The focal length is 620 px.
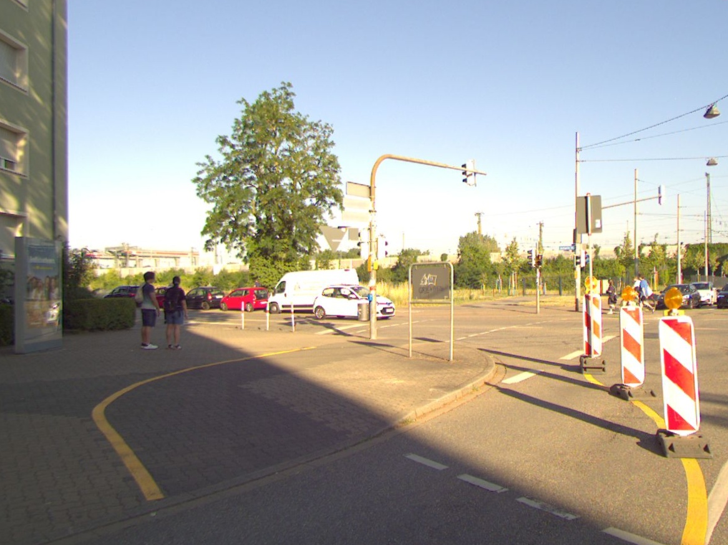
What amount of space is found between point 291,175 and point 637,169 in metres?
28.4

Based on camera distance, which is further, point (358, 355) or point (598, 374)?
point (358, 355)

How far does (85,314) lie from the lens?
19767 millimetres

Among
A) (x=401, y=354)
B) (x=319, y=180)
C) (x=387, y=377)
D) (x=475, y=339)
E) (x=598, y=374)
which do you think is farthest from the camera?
(x=319, y=180)

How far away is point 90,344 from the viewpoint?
15.3m

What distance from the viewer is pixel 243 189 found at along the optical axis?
143 ft

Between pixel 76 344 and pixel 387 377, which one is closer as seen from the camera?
pixel 387 377

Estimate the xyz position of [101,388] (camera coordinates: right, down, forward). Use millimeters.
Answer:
(-3589, 1545, 8717)

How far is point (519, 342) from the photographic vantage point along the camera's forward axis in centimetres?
1506

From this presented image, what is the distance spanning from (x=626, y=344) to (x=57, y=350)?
37.1 ft

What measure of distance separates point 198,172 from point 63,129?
20838mm

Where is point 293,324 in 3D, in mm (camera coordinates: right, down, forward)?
(-2726, 1939, 24375)

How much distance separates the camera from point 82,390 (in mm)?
8640

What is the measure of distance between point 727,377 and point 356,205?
1075cm

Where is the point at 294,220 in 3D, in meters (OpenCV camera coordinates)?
(-5.02, -3.66, 45.73)

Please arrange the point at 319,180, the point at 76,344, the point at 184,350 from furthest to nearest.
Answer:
the point at 319,180
the point at 76,344
the point at 184,350

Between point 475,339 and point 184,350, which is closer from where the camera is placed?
point 184,350

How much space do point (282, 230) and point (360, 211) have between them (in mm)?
29304

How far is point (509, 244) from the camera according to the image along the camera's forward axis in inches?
2343

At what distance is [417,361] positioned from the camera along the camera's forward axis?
11.1 m

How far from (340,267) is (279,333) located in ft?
51.2

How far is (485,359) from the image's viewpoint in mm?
11299

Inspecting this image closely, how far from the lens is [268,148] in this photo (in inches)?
1742
